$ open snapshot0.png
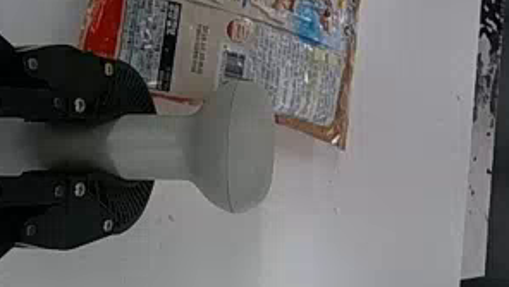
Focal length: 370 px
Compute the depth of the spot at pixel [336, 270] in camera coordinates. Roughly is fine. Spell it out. Three hundred seventy-two millimetres.
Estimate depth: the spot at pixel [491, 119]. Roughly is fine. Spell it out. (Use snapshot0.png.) One thousand seven hundred forty millimetres.
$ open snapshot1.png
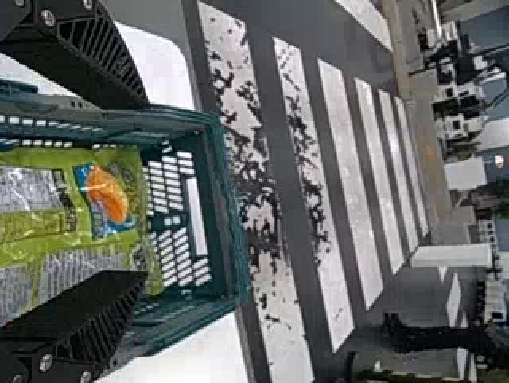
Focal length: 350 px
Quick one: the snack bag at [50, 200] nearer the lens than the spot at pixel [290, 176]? Yes.
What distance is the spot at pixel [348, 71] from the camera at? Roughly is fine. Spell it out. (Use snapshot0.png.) Three hundred twenty-two millimetres.
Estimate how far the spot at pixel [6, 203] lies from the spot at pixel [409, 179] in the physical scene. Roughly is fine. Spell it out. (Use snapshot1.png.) Five thousand four hundred seventy millimetres.
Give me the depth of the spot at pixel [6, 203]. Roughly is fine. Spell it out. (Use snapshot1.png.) Two hundred sixty-two millimetres.
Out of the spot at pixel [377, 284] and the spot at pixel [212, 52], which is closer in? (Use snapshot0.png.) The spot at pixel [212, 52].
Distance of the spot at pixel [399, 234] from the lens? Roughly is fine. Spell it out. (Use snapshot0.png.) Four hundred twelve millimetres.
